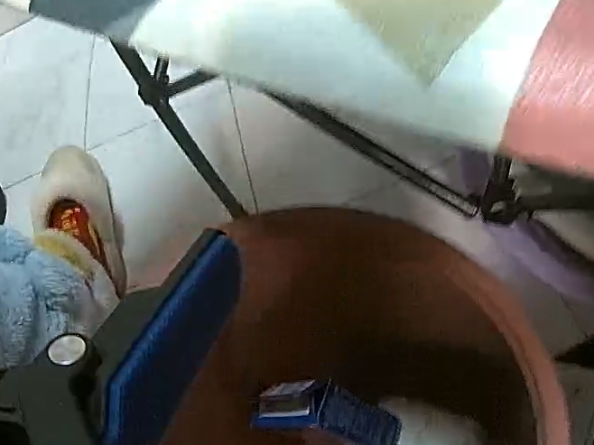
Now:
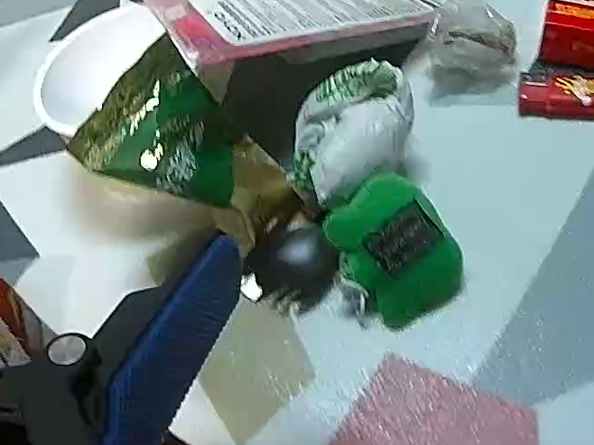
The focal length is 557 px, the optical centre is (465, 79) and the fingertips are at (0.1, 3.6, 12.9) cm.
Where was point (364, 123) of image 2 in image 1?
out of view
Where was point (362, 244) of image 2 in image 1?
out of view
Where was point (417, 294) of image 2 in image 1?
out of view
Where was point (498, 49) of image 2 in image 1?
out of view
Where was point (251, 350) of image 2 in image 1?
[428, 0]
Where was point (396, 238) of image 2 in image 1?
out of view
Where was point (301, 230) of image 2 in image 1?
out of view
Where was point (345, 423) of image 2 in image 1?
[547, 34]
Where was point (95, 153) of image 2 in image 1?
out of view
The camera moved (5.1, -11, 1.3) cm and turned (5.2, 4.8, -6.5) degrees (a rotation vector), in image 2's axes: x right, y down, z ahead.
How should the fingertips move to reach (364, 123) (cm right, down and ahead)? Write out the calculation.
In image 1: out of view, so can't triangulate
Depth ≈ 20.5 cm
Right of the camera = (x − centre x) × depth ÷ focal length = (364 − 465) × 20.5 ÷ 557 = -3.7 cm
Down from the camera = (y − centre y) × depth ÷ focal length = (123 − 79) × 20.5 ÷ 557 = 1.6 cm
Offset = (right, down, depth) − fingertips = (-3.7, 1.6, 20.5) − (0.1, 3.6, 12.9) = (-3.8, -2.0, 7.6) cm
Would closing now pinch that exact spot? no
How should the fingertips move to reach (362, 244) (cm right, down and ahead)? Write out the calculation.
In image 1: out of view, so can't triangulate
Depth ≈ 18.2 cm
Right of the camera ≈ -3.5 cm
Down from the camera ≈ 5.6 cm
Offset = (right, down, depth) − fingertips = (-3.5, 5.6, 18.2) − (0.1, 3.6, 12.9) = (-3.6, 2.0, 5.3) cm
Would closing now pinch that exact spot? no
